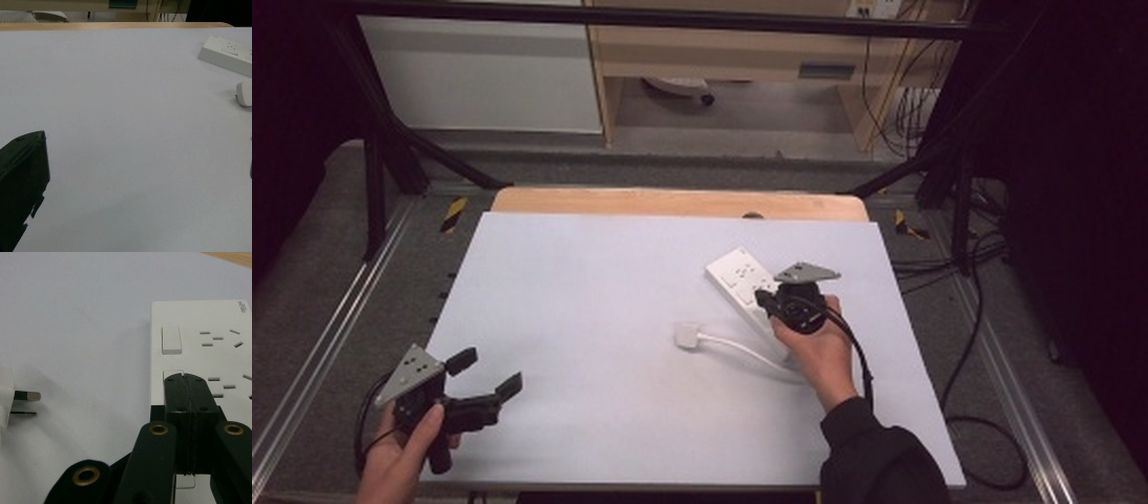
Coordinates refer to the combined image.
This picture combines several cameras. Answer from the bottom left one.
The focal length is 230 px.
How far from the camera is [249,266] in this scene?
291mm

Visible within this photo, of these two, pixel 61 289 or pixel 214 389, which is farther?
pixel 61 289

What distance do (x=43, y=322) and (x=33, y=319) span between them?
0.043 ft

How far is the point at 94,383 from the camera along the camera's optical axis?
18.5 centimetres

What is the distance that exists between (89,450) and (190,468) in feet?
0.30

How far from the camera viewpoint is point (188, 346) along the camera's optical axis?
162 millimetres

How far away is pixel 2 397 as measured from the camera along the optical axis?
148 millimetres

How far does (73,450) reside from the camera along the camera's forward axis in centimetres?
15.6

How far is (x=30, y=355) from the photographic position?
21.4 cm

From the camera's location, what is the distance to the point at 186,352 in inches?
6.25

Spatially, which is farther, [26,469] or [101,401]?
[101,401]

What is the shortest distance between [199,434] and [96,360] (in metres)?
0.14

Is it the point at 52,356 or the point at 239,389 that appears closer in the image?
the point at 239,389

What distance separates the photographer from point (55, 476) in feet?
0.48

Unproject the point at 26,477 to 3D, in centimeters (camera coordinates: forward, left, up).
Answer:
(15.0, 5.9, -6.1)

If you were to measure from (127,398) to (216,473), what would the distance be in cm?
11.0

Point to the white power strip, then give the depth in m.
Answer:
[219, 382], 0.139 m

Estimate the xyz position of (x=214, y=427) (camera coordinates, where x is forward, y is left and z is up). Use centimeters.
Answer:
(6.9, -2.8, -1.6)
